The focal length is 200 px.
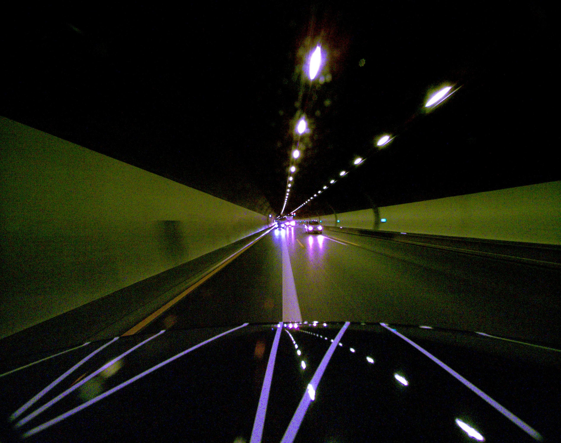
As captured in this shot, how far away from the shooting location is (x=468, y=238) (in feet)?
43.9

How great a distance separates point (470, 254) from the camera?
25.3ft

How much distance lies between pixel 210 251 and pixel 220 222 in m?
3.02

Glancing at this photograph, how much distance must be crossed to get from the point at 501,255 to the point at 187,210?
11515mm

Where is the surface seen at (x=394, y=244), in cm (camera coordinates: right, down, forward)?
(740, 134, 1289)

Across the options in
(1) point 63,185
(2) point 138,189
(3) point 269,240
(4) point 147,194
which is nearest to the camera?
(1) point 63,185

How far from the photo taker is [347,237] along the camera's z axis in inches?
748

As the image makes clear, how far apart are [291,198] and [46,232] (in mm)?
52416

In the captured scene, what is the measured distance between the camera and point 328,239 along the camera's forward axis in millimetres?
17118

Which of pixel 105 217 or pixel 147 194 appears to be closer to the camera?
pixel 105 217

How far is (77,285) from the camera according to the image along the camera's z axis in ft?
11.9

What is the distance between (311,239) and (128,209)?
14855 mm

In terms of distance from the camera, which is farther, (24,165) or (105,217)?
(105,217)

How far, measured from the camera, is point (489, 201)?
474 inches

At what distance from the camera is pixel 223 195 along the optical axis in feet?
40.3

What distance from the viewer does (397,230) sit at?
2176cm

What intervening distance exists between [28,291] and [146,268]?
248 cm

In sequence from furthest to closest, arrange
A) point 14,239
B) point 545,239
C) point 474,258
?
point 545,239, point 474,258, point 14,239

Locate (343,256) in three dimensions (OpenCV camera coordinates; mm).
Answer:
(2871, 1517, 9143)

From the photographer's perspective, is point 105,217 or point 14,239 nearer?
point 14,239

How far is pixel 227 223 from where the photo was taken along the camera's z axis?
14087 millimetres

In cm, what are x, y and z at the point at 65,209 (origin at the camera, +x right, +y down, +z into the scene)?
(-396, -26, 361)

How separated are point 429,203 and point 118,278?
20.7 meters
